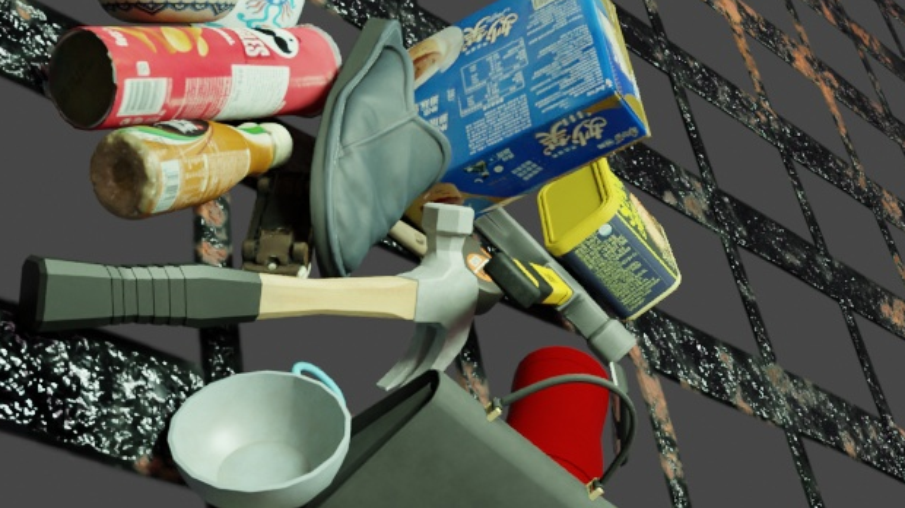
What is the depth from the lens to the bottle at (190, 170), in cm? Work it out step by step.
Opposite edges: (90, 177), (292, 151)
Real size across the line of sight ≈ 13.8 cm
Size in pixels = √((292 - 90)² + (177 - 151)²) = 204 px
Focal length ≈ 1340 px
Depth = focal length · real size / size in pixels = 1340 · 13.8 / 204 = 90.6 cm
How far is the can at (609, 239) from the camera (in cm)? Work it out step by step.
Opposite edges: (556, 179), (658, 303)
Real size across the line of sight ≈ 14.7 cm
Size in pixels = √((658 - 556)² + (303 - 179)²) = 161 px
Depth = focal length · real size / size in pixels = 1340 · 14.7 / 161 = 122.3 cm
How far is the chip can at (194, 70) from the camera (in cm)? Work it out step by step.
Opposite edges: (47, 76), (335, 76)
Real size across the line of sight ≈ 20.4 cm
Size in pixels = 335 - 47 = 288 px
Depth = focal length · real size / size in pixels = 1340 · 20.4 / 288 = 94.9 cm
